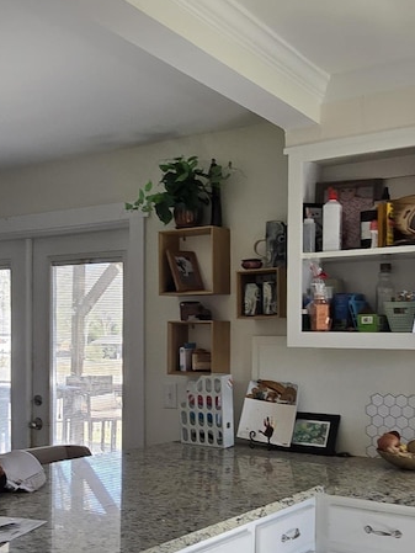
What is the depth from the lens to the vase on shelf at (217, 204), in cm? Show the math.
Edges: (216, 186), (216, 227)
Actual size parallel to the image plane ≈ 18.3 cm
Size in pixels = 227 - 186 = 41 px
Focal length ≈ 720 px
Distance = focal length × actual size / size in pixels = 720 × 18.3 / 41 = 321.4 cm
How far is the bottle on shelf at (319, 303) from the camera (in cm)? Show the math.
Edges: (323, 273), (322, 332)
Actual size parallel to the image plane ≈ 22.9 cm
Size in pixels = √((323 - 322)² + (332 - 273)²) = 59 px
Distance = focal length × actual size / size in pixels = 720 × 22.9 / 59 = 279.5 cm
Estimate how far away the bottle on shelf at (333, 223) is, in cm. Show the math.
Edges: (331, 187), (331, 251)
Actual size parallel to the image plane ≈ 24.7 cm
Size in pixels = 251 - 187 = 64 px
Distance = focal length × actual size / size in pixels = 720 × 24.7 / 64 = 277.9 cm
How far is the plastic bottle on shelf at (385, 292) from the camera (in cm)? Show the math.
Edges: (385, 262), (385, 317)
Actual size parallel to the image plane ≈ 21.2 cm
Size in pixels = 317 - 262 = 55 px
Distance = focal length × actual size / size in pixels = 720 × 21.2 / 55 = 277.5 cm
